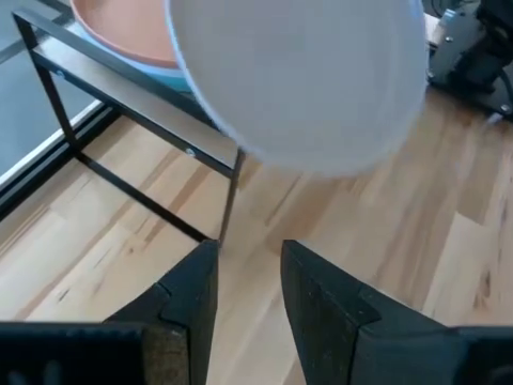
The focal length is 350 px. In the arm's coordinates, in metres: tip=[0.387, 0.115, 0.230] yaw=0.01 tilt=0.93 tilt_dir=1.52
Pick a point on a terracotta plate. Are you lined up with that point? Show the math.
Terracotta plate: pixel (123, 30)
Spot straight below the gripper: (215, 364)
Error right in the image ≈ -0.091 m
Error up in the image ≈ 0.242 m
Image right, in the arm's axes = (cos(yaw), sin(yaw)) = (cos(0.01), sin(0.01)) = (1.000, 0.010)
Image up, in the arm's axes = (-sin(yaw), cos(yaw)) = (-0.010, 1.000)
Move = error right × image right + error up × image up = -0.091 × (1.000, 0.010) + 0.242 × (-0.010, 1.000) = (-0.093, 0.241) m
Target = tip + move = (0.387, 0.115) + (-0.093, 0.241) = (0.294, 0.356) m
Length of the move = √((-0.093)² + 0.241²) = 0.258 m
Lined up (within 0.02 m)? 0.258 ≥ 0.02, so no
